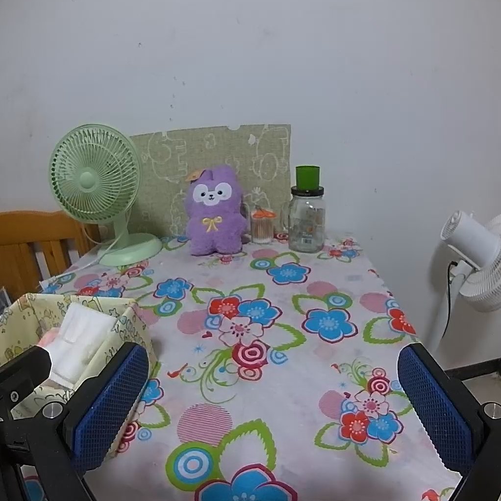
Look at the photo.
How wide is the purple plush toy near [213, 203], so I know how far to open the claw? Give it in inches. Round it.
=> 5 inches
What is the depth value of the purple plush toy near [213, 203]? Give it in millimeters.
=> 676 millimeters
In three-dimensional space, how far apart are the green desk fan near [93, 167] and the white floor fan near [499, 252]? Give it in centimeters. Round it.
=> 97 centimeters
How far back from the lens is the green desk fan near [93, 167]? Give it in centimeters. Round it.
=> 52 centimeters
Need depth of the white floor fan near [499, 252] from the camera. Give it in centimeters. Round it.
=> 62 centimeters
